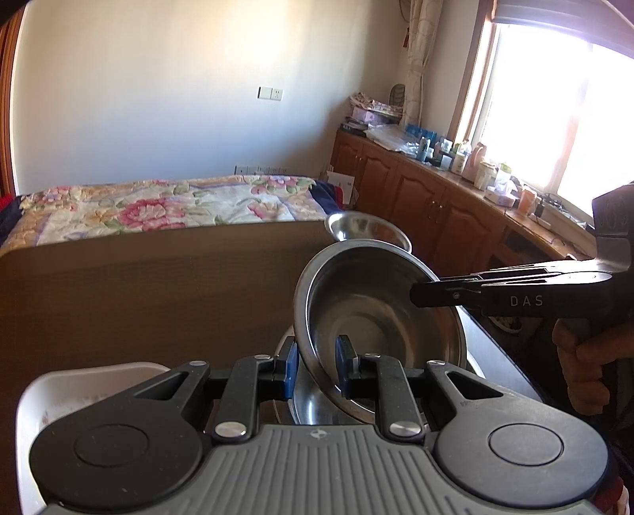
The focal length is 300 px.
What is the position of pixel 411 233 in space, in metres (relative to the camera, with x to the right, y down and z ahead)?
(0.517, -0.239, 1.610)

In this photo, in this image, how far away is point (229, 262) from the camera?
36.4cm

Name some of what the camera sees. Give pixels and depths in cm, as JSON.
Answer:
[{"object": "white tray", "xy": [79, 380], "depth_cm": 15.7}, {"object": "smaller steel bowl", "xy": [365, 227], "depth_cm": 46.7}, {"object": "large steel bowl", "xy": [380, 312], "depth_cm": 21.2}]

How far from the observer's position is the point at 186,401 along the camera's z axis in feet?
0.230

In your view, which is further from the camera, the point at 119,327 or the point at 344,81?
the point at 344,81

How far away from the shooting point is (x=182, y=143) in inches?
66.86

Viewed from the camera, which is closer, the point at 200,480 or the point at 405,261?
the point at 200,480

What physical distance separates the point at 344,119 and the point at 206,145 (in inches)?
42.46

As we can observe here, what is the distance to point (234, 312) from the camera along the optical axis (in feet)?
0.978

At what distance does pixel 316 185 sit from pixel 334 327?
1.299 meters

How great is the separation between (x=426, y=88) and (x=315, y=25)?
3.044 ft

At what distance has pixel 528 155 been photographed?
1332 mm

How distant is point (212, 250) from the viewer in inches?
14.88

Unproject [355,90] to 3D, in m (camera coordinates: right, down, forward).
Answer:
(0.271, -1.451, 1.971)

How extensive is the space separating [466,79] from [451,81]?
0.415 feet

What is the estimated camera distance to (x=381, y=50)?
1812mm

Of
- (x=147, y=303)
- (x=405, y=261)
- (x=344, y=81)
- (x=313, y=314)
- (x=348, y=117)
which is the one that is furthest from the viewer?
(x=348, y=117)

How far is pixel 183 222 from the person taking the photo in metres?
0.942
